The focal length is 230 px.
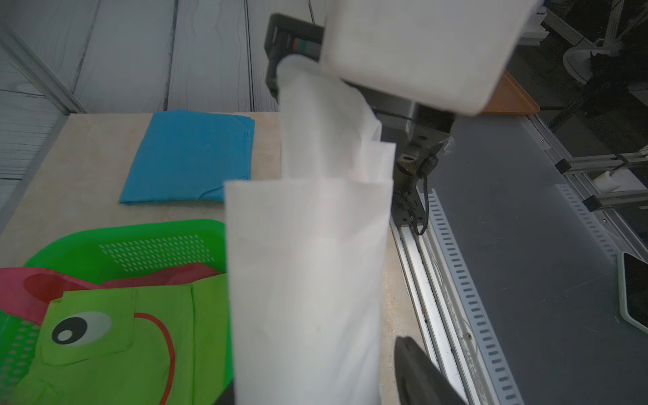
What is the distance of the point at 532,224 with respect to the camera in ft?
1.65

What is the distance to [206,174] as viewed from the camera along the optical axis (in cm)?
45.9

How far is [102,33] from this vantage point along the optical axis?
473 millimetres

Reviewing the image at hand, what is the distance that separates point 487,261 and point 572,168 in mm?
395

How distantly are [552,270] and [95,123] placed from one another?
1037mm

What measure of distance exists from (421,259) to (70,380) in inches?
20.03

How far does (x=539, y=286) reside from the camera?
43.5cm

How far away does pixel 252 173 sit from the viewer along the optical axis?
0.49 meters

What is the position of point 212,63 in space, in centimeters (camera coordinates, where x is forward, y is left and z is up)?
(53.9, 28.6, 33.7)

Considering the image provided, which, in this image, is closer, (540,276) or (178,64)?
(540,276)

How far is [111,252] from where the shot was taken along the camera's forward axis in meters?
0.32

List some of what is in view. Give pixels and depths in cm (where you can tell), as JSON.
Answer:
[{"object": "green frog-print garment", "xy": [122, 332], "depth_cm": 28.8}, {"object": "basket", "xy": [140, 231], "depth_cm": 31.1}, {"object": "raincoat", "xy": [309, 281]}]

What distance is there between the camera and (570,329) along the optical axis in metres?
0.40

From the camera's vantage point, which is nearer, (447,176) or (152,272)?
(152,272)

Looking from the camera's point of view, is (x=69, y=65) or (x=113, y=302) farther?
(x=69, y=65)

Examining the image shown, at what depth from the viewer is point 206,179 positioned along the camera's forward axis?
454 millimetres

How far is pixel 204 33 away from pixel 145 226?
0.44 meters

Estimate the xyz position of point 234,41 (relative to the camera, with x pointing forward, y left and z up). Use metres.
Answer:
(0.524, 0.227, 0.377)
